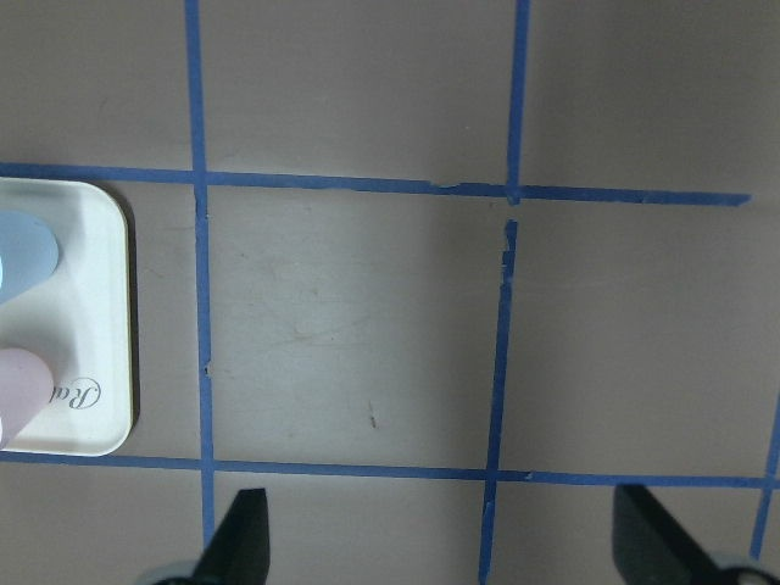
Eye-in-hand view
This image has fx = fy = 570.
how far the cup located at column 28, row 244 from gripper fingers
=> Around 37.4cm to the cup located at column 28, row 244.
